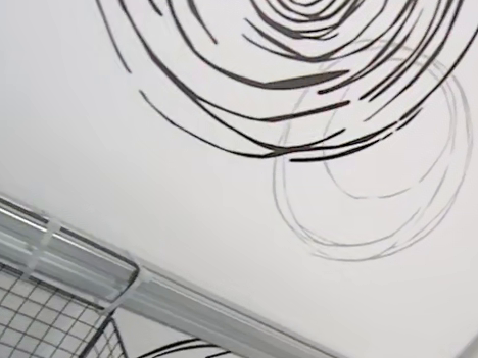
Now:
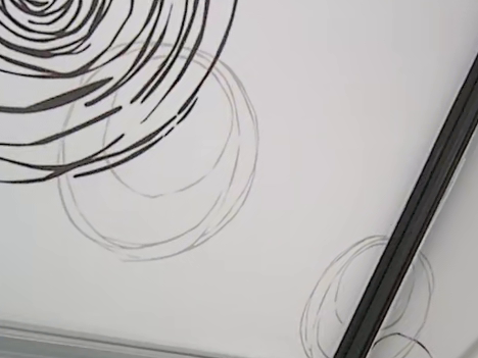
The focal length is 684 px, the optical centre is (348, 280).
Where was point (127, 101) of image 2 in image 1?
[356, 97]
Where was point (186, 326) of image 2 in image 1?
[353, 335]
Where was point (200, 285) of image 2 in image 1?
[376, 297]
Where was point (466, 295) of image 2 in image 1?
out of view
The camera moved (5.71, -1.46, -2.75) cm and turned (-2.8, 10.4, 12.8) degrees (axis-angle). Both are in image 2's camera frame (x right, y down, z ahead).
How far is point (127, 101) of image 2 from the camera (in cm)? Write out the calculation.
In image 1: (356, 97)
Lens distortion: small, but non-square pixels can throw off triangulation
Depth ≈ 57.4 cm
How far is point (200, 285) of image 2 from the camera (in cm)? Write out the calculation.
In image 1: (376, 297)
Lens distortion: small
With the camera's turn undone = (376, 297) rotated by (2.8, -10.4, -12.8) degrees = (252, 271)
Disparity in x = 252 - 200 = 52 px
Pixels from centre = 252 - 348 = -96 px
Depth = (focal length * move right - pixels from centre * move ahead) / disparity = (684 * 5.71 - (-96) * (-2.75)) / 52 = (3905.64 - 264) / 52 = 3641.64 / 52 = 70.0 cm
